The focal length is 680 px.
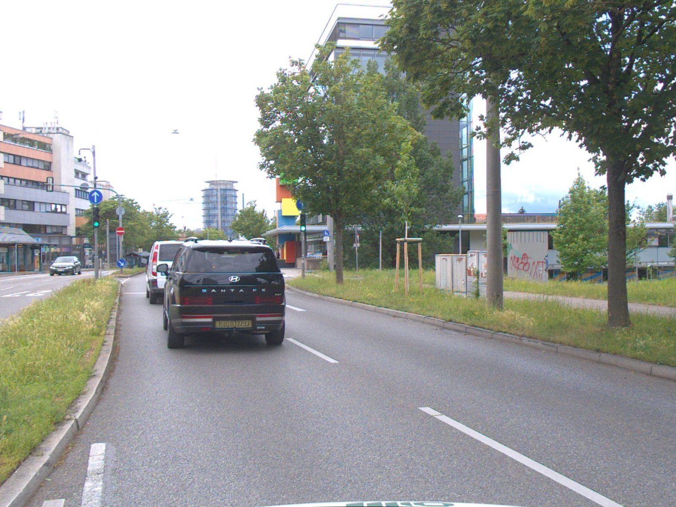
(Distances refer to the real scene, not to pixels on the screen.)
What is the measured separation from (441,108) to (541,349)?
17.2 ft

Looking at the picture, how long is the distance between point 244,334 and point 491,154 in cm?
787

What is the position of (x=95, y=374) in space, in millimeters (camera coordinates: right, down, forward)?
(-2764, 1317, 7905)

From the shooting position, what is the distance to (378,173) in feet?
85.7

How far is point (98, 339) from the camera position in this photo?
1067cm

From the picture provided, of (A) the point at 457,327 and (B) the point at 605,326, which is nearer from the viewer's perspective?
(B) the point at 605,326

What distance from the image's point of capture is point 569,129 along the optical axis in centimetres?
1103

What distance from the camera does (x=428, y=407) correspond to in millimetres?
6776

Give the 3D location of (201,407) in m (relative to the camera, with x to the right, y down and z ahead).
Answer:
(-1.35, 1.46, 6.86)

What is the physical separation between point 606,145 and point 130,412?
801 centimetres

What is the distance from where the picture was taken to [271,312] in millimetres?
10302

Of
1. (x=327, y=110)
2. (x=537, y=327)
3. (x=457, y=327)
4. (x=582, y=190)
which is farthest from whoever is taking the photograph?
(x=582, y=190)

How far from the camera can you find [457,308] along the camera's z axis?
15.6 m

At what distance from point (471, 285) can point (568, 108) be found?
958 cm

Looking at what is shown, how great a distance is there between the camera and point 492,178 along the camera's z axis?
15686 millimetres

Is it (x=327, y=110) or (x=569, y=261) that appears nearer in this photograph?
(x=327, y=110)

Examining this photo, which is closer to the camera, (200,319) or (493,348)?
(200,319)

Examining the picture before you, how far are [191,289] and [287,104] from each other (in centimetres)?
1597

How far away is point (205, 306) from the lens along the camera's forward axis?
1005 cm

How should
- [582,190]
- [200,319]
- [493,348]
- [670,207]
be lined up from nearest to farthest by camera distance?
[200,319] → [493,348] → [582,190] → [670,207]

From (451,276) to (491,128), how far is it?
718 cm

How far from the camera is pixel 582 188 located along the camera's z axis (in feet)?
158

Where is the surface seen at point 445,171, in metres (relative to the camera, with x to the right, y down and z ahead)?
(7.92, -5.74, 49.99)
